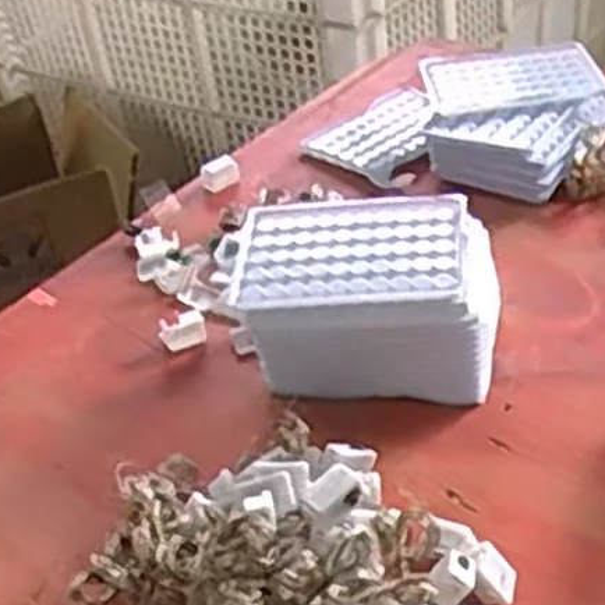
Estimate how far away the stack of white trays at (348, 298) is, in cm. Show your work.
Edge pixels: (229, 298), (500, 298)
Real span: about 15.8 cm
Apparent span = 500 - 229 = 271 px
Focal length: about 1060 px
Distance = focal length * real span / apparent span = 1060 * 15.8 / 271 = 61.8 cm
